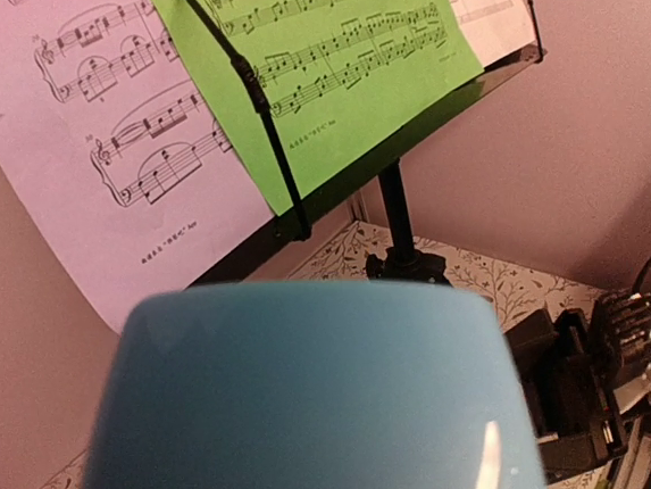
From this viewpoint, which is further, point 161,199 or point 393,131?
point 393,131

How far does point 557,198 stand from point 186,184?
0.664 metres

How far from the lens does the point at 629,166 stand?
1.567 feet

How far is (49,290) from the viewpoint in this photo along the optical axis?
0.510 m

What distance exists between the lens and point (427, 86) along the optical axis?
8.93 inches

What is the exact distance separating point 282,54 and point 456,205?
0.686 meters

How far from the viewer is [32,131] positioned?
105 millimetres

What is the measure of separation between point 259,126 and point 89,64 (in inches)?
2.97

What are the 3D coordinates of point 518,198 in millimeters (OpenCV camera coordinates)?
(364, -87, 666)

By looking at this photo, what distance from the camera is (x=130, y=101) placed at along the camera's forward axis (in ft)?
0.415

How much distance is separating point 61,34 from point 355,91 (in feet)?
0.461

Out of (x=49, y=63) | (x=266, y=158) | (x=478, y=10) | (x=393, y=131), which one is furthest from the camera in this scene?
(x=478, y=10)

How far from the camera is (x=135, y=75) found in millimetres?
127

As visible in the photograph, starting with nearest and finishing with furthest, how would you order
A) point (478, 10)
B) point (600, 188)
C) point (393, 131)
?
point (393, 131), point (478, 10), point (600, 188)

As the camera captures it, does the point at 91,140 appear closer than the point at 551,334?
Yes

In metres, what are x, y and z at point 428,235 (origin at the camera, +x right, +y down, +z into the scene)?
(0.243, -0.020, 0.889)

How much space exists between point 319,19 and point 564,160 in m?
0.560

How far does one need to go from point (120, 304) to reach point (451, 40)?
0.263m

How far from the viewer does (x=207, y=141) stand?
0.481 ft

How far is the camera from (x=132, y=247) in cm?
12.9

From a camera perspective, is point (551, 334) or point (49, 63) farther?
point (551, 334)

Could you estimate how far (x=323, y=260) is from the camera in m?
0.877

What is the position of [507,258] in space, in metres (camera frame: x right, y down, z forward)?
(0.386, 0.029, 0.762)
